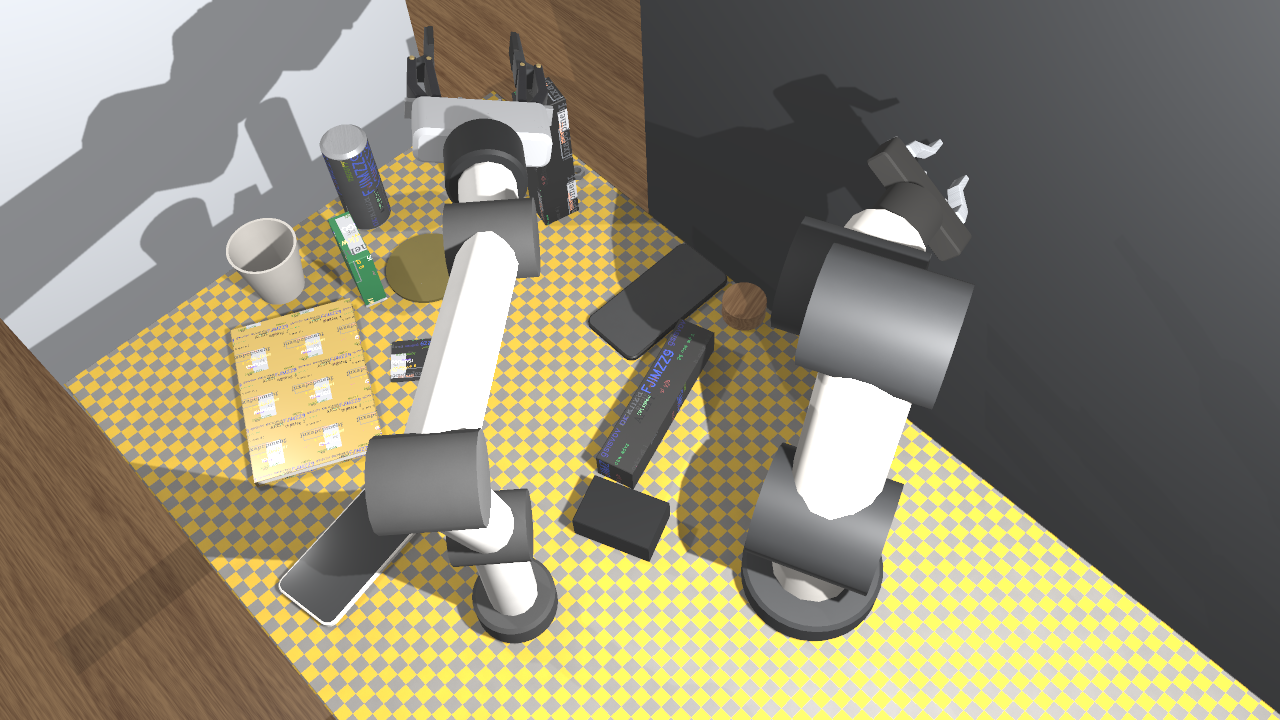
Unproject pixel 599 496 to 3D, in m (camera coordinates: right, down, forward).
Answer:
(-0.041, 0.138, 1.169)

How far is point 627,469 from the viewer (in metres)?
1.180

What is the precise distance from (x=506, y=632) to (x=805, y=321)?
1.435 feet

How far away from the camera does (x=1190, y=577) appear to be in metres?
1.521

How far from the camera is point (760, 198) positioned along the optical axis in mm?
1733

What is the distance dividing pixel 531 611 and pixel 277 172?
0.811 m

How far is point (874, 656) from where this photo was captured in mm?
1108

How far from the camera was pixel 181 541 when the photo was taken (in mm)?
2114

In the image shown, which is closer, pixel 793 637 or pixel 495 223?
pixel 495 223

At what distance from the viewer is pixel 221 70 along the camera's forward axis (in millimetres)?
1431

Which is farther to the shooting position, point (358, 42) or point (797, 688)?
point (358, 42)

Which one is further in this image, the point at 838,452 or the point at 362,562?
the point at 362,562

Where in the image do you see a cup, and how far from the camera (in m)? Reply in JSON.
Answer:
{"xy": [266, 253], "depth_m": 1.350}

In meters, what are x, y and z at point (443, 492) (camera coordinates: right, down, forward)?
(-0.116, 0.078, 0.686)

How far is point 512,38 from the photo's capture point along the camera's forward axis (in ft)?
3.584

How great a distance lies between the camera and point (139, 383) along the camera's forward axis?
129.6 centimetres

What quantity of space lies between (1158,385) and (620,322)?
0.624 m

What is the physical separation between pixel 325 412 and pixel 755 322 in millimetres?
482
